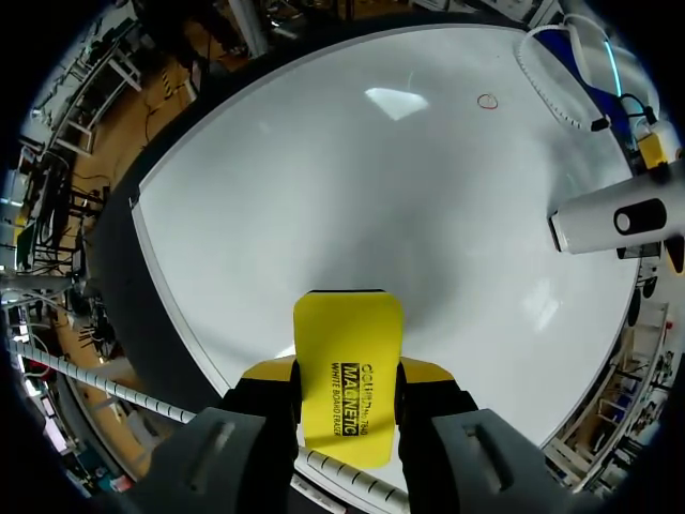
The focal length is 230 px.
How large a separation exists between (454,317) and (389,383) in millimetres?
91

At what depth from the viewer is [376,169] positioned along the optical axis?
0.523 ft

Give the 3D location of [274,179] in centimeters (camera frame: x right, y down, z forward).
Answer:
(-5.7, -6.4, 16.0)

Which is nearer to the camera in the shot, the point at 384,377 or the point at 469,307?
the point at 384,377

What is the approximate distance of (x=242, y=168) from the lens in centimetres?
16.1

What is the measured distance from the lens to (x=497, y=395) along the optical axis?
0.147 metres

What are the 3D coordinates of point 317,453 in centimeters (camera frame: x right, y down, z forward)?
(-1.6, 9.7, 8.3)

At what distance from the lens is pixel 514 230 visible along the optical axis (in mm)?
155

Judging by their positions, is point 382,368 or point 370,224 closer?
point 382,368

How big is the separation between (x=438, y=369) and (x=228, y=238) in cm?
16.5

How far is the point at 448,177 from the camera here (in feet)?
0.520

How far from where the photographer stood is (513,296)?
0.152m

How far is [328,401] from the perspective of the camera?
8.6cm

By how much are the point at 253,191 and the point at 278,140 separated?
4.8 centimetres

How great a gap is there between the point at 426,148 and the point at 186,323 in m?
0.252

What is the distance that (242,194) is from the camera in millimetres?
160

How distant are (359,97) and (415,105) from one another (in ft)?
0.171

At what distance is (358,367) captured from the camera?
0.087 metres

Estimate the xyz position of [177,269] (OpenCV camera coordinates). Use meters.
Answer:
(-0.151, 0.006, 0.157)

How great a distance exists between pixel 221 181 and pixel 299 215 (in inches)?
3.16
